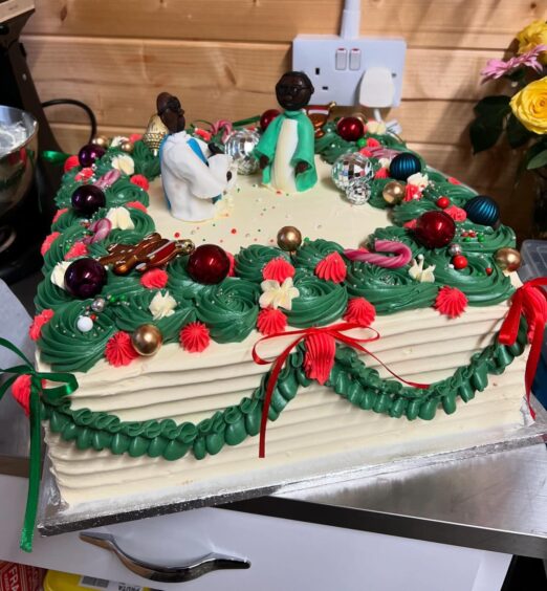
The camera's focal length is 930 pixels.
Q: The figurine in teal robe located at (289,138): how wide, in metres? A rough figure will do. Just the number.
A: 0.05
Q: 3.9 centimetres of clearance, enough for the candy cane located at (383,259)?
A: yes
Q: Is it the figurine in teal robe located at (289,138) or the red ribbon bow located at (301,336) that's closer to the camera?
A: red ribbon bow
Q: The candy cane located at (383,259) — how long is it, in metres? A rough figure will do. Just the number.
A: 0.05
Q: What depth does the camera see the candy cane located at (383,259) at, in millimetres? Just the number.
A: 764
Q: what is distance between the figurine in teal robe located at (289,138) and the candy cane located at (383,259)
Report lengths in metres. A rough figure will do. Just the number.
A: 0.18
